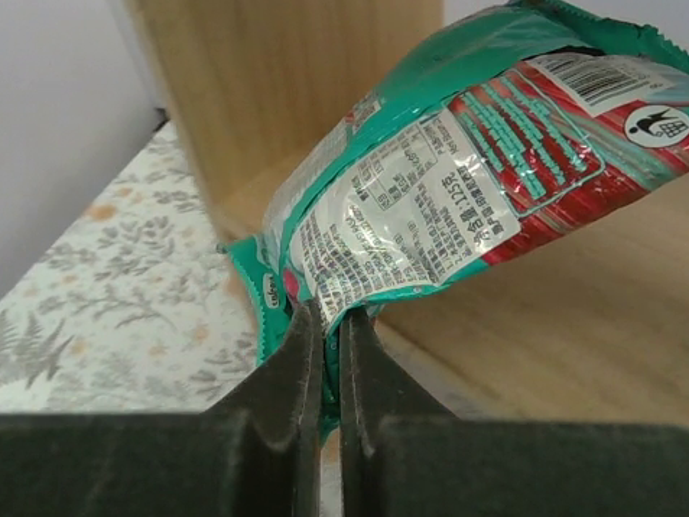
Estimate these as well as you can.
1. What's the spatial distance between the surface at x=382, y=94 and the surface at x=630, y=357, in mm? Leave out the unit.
138
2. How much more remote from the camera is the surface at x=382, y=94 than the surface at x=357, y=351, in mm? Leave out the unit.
60
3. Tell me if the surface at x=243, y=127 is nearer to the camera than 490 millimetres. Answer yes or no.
Yes.
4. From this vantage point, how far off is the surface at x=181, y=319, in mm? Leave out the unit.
532
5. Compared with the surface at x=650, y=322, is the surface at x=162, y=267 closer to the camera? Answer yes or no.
No.
